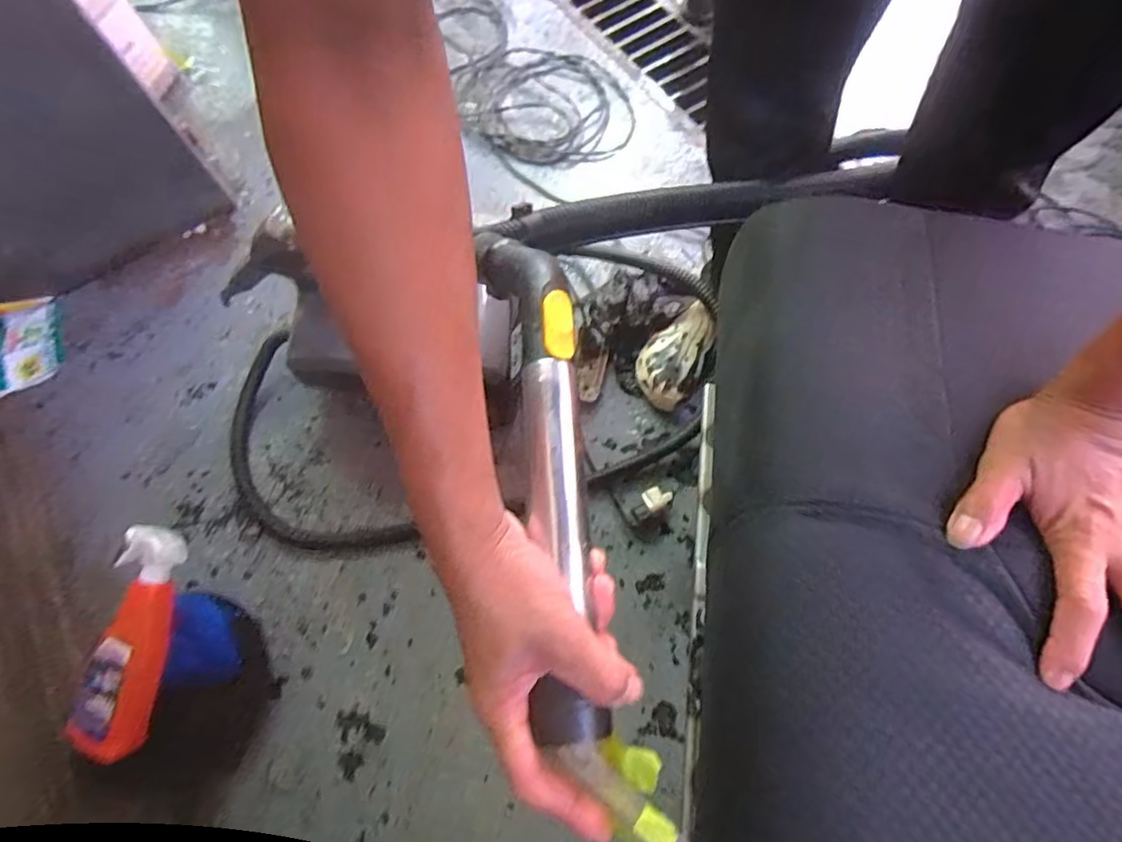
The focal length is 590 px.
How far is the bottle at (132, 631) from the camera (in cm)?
77.1
